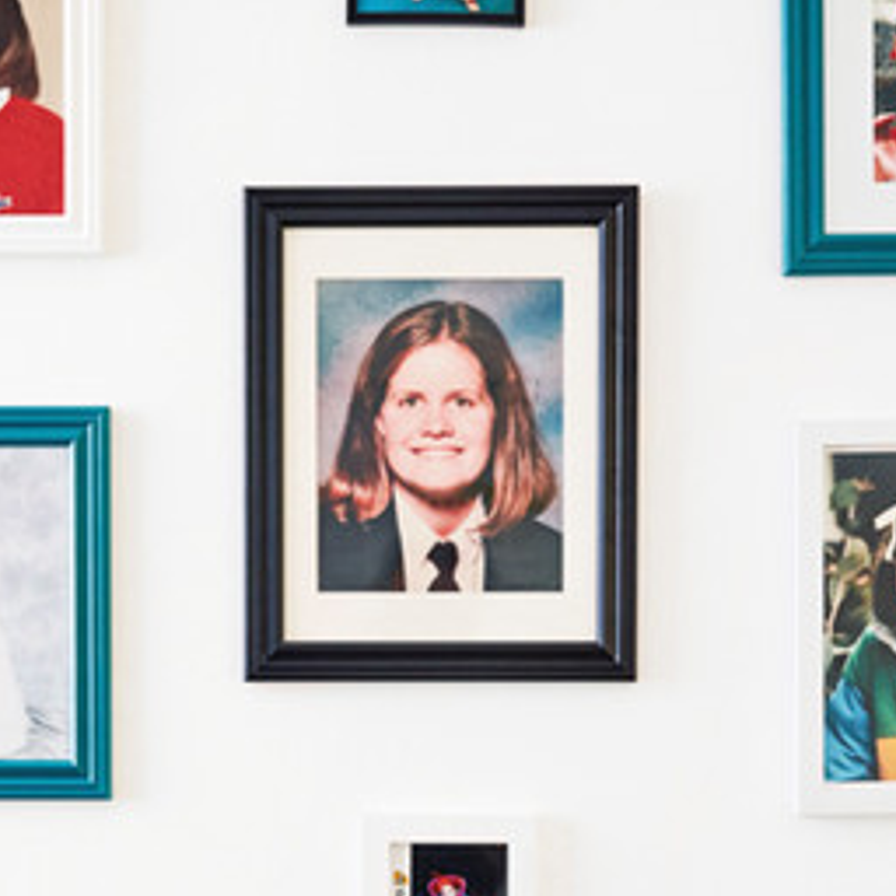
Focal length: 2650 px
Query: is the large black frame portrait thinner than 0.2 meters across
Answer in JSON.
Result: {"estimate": false}
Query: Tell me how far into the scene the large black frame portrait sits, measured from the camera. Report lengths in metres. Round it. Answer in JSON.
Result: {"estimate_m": 1.9}
